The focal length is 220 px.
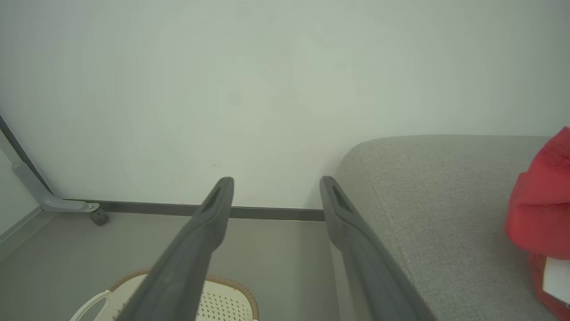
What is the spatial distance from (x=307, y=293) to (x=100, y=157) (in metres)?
0.73

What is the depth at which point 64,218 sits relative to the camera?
76.6 cm

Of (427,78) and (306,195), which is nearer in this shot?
(427,78)

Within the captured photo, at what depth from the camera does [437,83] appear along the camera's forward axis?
444mm

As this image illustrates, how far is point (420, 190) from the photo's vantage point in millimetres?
292

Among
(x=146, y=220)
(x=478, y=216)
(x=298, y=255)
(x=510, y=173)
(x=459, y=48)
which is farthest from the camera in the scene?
(x=146, y=220)

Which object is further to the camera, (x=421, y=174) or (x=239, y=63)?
(x=239, y=63)

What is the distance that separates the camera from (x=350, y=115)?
19.92 inches

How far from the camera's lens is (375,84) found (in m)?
0.46

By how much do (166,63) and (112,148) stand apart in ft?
1.09

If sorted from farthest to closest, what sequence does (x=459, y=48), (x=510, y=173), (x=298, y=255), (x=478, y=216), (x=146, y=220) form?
1. (x=146, y=220)
2. (x=298, y=255)
3. (x=459, y=48)
4. (x=510, y=173)
5. (x=478, y=216)

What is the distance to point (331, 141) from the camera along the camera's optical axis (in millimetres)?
551

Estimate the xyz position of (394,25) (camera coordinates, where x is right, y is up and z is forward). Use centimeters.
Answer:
(20.2, 28.1, 39.8)

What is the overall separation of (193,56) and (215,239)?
0.51 meters

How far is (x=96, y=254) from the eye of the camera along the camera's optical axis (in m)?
0.64

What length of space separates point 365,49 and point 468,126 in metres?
0.30

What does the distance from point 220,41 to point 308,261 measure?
570 mm

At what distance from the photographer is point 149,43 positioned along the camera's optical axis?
0.47 metres

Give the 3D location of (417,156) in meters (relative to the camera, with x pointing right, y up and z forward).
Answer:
(0.218, 0.033, 0.359)

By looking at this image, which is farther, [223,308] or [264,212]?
[264,212]

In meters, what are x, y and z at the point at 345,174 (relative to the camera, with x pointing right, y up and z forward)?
(0.122, 0.005, 0.445)

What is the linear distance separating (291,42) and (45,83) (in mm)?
653

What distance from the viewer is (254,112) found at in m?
0.53
